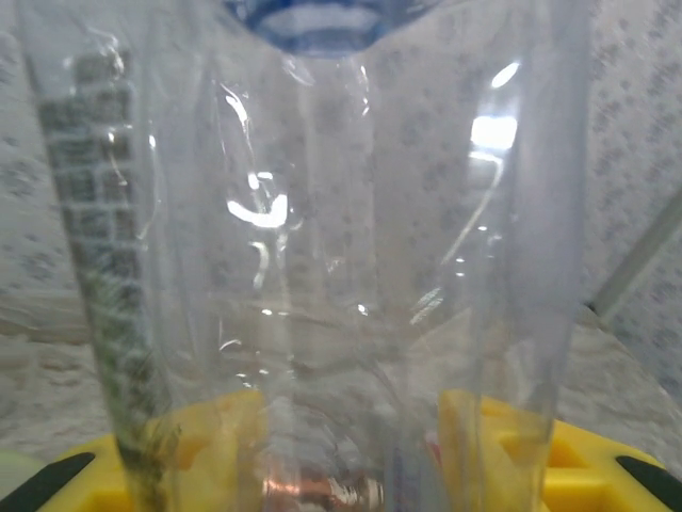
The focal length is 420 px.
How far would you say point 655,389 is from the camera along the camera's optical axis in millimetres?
699

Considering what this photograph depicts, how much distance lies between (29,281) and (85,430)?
250 millimetres

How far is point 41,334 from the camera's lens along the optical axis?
1.675ft

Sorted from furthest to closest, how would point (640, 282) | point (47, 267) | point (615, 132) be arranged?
point (640, 282)
point (615, 132)
point (47, 267)

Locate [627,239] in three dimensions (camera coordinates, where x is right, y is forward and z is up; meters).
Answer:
(0.543, 0.800, 0.033)

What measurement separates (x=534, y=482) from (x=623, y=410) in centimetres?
74.1

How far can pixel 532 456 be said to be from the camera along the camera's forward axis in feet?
0.21

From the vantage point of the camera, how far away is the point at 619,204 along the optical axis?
73.3cm

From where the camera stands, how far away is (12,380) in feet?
1.50

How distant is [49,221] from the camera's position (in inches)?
20.32

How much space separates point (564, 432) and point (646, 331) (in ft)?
3.05

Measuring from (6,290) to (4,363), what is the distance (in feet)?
0.42

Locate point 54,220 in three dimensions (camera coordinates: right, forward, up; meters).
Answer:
(-0.364, 0.517, 0.045)

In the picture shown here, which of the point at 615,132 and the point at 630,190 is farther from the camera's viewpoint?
the point at 630,190

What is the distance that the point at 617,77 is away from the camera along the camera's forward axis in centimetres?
57.4

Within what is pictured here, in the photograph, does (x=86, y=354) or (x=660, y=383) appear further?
(x=660, y=383)

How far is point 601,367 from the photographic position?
0.71 m

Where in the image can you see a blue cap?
(322, 24)
